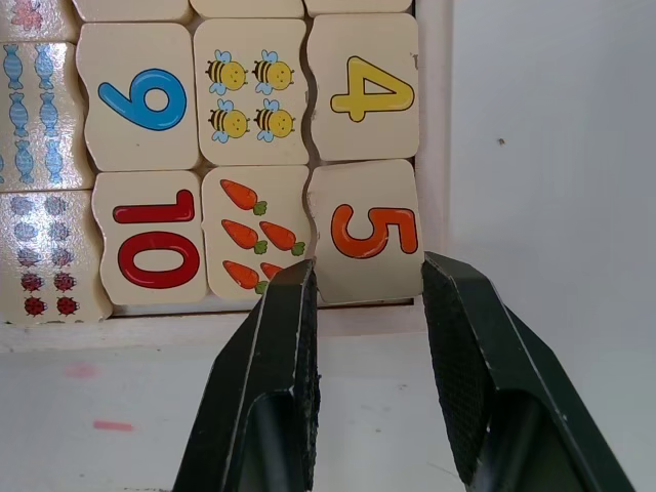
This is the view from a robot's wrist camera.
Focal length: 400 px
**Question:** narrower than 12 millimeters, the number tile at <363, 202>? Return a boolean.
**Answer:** False

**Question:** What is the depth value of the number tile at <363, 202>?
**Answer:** Close to 101 millimeters.

